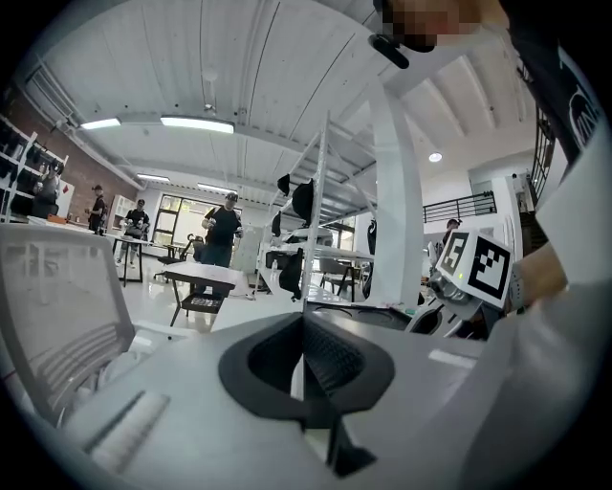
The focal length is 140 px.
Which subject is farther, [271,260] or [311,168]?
[271,260]

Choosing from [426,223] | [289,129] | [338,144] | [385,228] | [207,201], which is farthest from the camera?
[426,223]

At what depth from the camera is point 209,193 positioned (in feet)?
14.479

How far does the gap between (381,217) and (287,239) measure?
0.806m

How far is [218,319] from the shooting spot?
0.306 metres

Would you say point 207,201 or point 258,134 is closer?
point 258,134

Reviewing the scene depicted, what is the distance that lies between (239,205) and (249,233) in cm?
108.6

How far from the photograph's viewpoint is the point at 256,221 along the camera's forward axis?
16.937ft

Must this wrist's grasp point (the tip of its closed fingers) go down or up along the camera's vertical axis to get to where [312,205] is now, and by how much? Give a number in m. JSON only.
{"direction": "up", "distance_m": 0.255}

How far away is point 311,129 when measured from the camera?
1.935 meters

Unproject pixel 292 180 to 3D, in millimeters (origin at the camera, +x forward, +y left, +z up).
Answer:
(1679, 111, 751)

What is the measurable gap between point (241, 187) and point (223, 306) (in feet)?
14.676

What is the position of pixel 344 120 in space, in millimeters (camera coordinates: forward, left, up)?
(1478, -556, 1556)

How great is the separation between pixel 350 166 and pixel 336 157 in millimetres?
520

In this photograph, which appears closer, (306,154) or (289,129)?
(306,154)

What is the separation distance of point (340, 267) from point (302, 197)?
1162 millimetres

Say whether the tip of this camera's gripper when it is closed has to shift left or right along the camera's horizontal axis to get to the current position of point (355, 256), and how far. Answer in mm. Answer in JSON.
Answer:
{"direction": "right", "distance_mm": 345}

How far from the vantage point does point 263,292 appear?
305.6 centimetres

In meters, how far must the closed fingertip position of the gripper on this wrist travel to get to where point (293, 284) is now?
0.636

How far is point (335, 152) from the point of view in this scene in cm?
83.2

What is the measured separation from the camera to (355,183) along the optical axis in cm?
89.5

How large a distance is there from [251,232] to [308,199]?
184.92 inches

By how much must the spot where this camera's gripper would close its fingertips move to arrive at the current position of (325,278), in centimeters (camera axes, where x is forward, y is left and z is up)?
(183.4, -33.0, -46.3)

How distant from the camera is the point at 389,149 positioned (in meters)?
0.827

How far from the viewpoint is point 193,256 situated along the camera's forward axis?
3.833m

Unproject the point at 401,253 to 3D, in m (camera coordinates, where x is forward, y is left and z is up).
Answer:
(0.690, -0.542, -0.062)

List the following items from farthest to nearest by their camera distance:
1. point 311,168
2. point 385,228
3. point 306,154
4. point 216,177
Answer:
1. point 216,177
2. point 311,168
3. point 306,154
4. point 385,228
